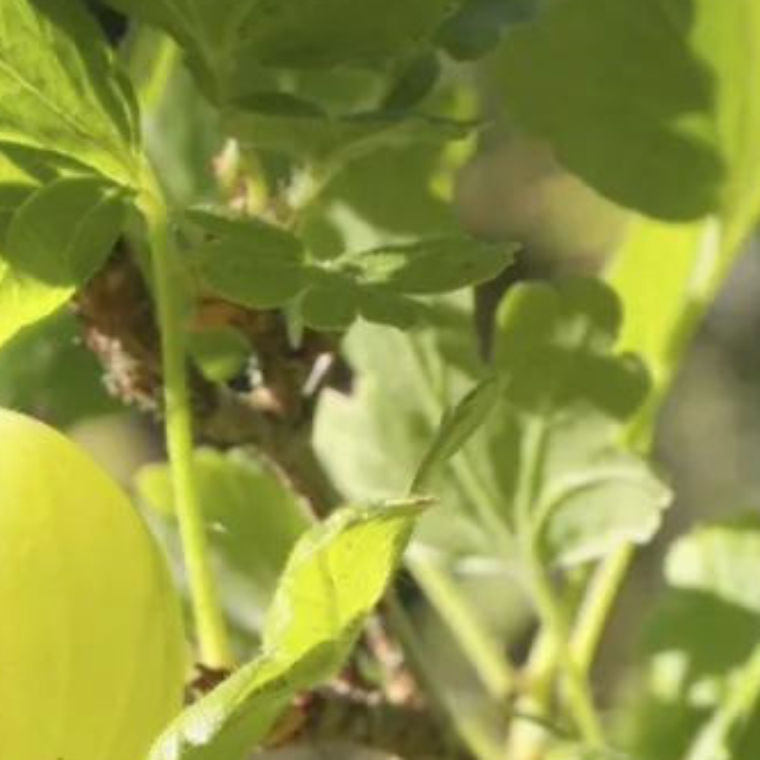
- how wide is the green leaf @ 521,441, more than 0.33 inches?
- Yes.
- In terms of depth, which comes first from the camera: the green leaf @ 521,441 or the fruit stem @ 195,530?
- The fruit stem.
